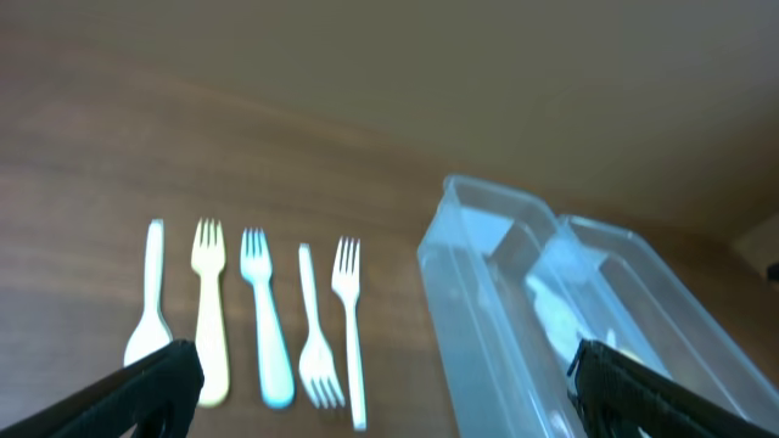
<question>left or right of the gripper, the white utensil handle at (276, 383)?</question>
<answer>left</answer>
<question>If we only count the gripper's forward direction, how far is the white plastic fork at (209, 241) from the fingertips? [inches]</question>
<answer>9.3 in</answer>
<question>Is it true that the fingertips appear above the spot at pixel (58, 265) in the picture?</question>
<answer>no</answer>
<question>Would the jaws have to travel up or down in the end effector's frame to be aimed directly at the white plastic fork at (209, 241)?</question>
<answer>down</answer>
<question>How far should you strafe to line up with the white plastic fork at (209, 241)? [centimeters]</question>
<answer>16.1 cm left</answer>
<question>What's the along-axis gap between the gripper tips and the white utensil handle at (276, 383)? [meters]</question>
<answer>0.128 m</answer>
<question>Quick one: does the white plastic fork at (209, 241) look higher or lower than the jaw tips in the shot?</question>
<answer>higher</answer>
